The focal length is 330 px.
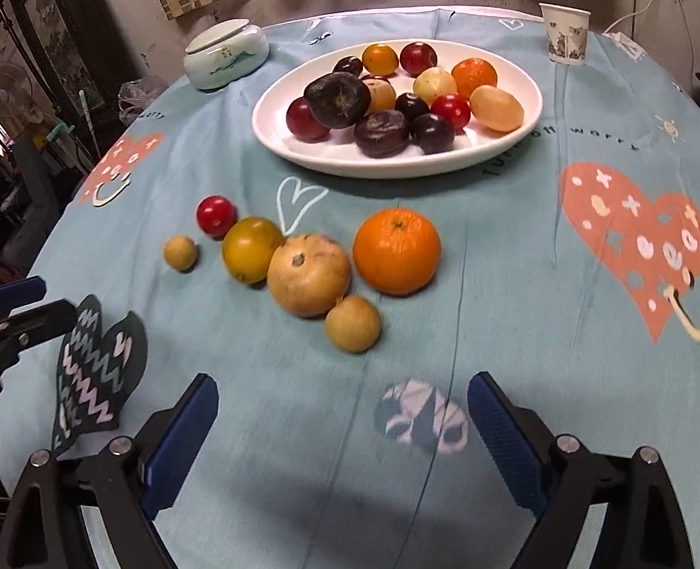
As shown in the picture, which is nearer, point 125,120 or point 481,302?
point 481,302

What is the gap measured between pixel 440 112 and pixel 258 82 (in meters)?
0.277

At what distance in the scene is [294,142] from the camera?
0.830 ft

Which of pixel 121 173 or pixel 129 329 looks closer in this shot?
pixel 129 329

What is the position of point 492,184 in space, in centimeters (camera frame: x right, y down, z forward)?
(9.6, -6.7, 19.9)

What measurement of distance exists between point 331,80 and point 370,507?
0.263 m

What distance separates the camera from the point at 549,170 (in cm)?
19.6

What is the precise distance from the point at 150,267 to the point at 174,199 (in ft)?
0.251

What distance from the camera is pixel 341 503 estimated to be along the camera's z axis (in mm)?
127

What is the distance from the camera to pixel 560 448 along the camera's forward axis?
0.064m

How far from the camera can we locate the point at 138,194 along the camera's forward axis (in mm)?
287

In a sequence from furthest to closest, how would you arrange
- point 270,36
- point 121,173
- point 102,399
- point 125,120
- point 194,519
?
1. point 125,120
2. point 270,36
3. point 121,173
4. point 102,399
5. point 194,519

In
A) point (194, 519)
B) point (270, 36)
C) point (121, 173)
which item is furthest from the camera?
point (270, 36)

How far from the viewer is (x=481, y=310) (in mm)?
162

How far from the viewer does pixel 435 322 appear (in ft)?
0.538

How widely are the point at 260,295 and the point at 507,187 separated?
0.576 feet

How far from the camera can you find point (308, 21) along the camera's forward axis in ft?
1.629

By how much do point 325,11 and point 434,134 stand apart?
1.039 m

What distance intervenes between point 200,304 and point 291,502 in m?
0.135

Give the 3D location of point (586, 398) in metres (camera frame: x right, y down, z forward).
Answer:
(0.119, 0.057, 0.126)

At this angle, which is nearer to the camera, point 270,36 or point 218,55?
point 218,55

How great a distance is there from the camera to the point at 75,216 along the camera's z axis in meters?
0.308

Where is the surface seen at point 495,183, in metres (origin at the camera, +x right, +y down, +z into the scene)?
(0.098, -0.068, 0.200)
